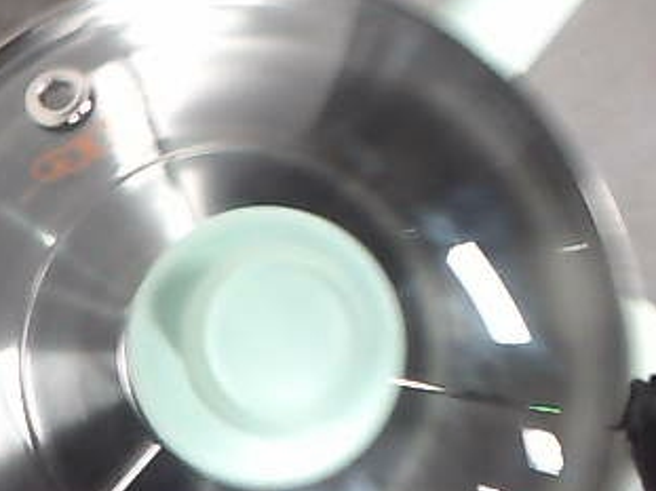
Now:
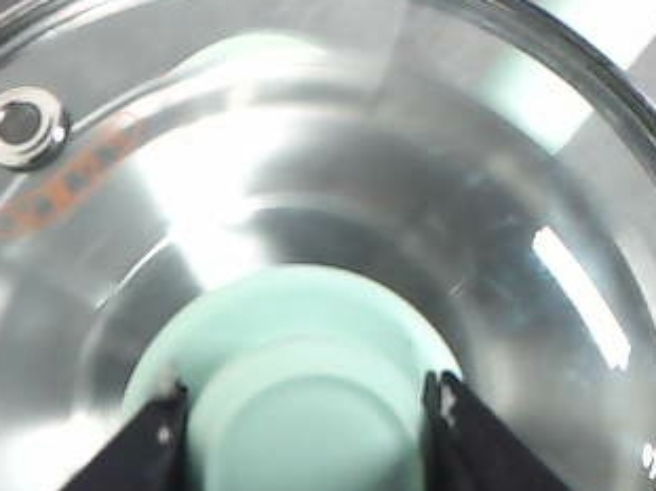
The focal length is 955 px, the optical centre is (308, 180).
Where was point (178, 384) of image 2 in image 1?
moved
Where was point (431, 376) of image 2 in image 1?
moved
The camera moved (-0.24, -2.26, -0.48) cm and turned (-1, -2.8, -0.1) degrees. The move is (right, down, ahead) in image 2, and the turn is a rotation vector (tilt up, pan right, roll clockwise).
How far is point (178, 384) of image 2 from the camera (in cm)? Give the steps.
In image 1: it moved, so can't triangulate
Estimated depth ~ 11.7 cm
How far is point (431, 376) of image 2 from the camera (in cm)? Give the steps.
In image 1: it moved, so can't triangulate
Estimated depth ~ 11.8 cm
